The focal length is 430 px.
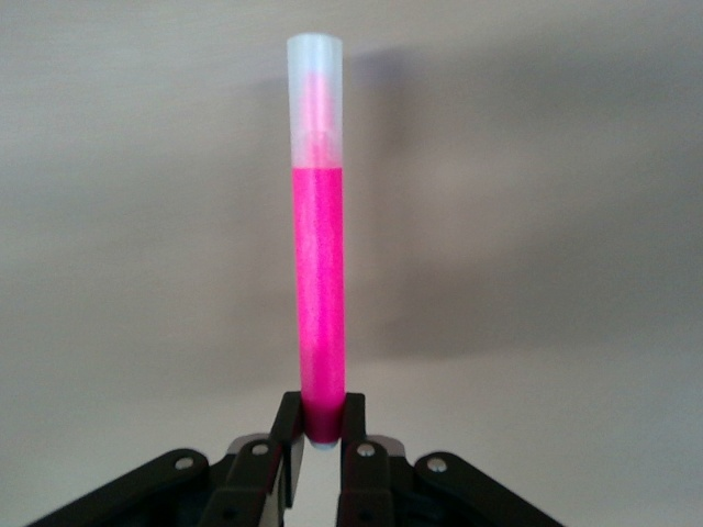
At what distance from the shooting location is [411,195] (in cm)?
17.6

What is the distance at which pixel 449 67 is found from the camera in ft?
0.506

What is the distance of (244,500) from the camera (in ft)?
0.301

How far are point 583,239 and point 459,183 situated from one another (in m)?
0.060

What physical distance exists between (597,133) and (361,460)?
0.145 meters

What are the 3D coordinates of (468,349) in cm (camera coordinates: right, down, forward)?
(5.6, 4.1, 20.7)

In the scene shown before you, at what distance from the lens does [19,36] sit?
15.8 centimetres

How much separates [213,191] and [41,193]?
0.078 m

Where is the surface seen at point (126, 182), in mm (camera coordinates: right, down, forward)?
(-97, -35, 180)

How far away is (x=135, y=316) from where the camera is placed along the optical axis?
0.210 m

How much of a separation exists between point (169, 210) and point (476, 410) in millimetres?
180

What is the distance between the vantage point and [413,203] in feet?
0.581

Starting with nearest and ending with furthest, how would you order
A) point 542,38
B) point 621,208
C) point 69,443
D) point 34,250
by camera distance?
1. point 542,38
2. point 621,208
3. point 34,250
4. point 69,443

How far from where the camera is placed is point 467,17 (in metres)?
0.147

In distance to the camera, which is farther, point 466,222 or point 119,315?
point 119,315

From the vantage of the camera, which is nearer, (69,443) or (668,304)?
(668,304)

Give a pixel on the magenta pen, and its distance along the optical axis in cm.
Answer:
[319,276], 13.4 cm

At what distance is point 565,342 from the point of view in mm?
202
